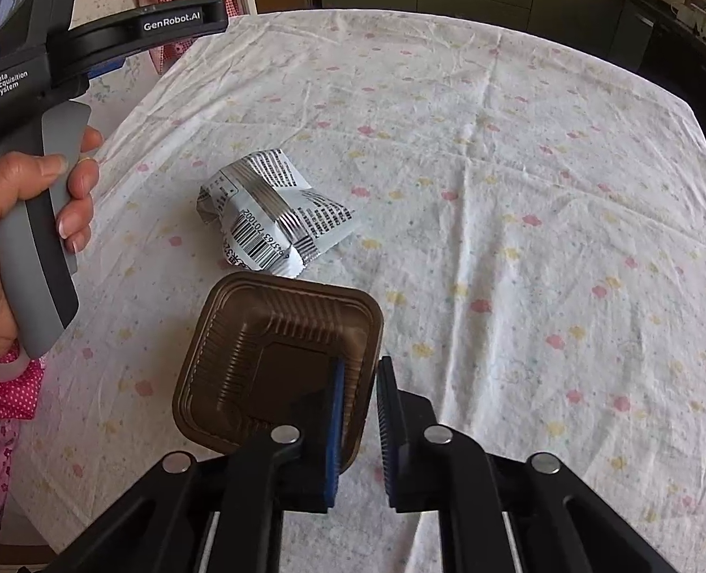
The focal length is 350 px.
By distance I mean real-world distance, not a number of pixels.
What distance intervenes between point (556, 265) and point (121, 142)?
1.131ft

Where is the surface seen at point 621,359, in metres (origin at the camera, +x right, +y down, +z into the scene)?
(0.131, 0.036, 0.130)

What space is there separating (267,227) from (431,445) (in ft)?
0.373

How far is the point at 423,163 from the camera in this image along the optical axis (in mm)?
196

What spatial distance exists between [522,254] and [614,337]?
6.6 centimetres

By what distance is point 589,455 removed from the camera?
0.111m

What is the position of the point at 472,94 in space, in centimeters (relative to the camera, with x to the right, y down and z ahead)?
(9.5, -15.3, 23.5)

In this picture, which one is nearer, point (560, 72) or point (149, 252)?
point (149, 252)

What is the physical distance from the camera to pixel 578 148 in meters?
0.202

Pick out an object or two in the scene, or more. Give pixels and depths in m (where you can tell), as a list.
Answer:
- brown ribbed plastic tray (272,360)
- crumpled silver wrapper (272,218): 0.149 m
- flowered tablecloth (532,185): 0.183 m

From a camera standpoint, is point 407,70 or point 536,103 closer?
point 536,103

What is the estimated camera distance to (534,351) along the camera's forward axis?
0.138 metres

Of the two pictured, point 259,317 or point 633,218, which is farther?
point 633,218

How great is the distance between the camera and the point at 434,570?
97 millimetres

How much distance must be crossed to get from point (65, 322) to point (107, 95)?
87.5 centimetres

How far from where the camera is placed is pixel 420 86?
0.792 feet

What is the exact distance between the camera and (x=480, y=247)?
166mm

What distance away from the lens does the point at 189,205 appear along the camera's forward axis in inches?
7.62
